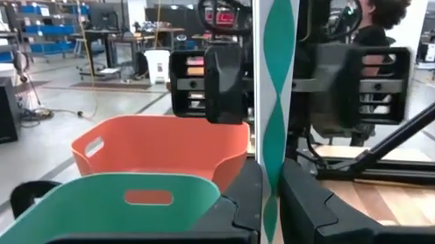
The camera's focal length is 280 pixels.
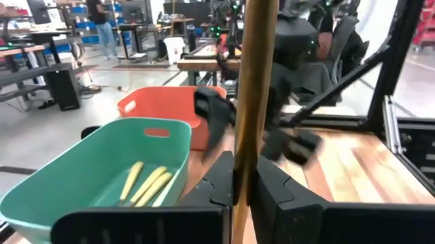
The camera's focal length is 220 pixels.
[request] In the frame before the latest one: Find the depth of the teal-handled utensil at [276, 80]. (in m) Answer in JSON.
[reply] {"answer_m": 0.09}
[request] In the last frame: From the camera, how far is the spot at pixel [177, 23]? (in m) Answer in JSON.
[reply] {"answer_m": 5.20}
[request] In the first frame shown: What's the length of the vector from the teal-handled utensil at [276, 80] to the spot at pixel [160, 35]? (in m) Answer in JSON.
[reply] {"answer_m": 5.47}
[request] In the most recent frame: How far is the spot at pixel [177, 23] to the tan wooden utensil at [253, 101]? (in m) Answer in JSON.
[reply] {"answer_m": 5.74}
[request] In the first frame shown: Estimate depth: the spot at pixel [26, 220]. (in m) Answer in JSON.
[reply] {"answer_m": 0.29}
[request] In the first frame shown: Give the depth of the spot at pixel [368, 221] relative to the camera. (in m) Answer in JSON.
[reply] {"answer_m": 0.06}
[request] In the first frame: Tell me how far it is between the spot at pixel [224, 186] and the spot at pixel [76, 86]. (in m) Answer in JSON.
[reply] {"answer_m": 5.31}
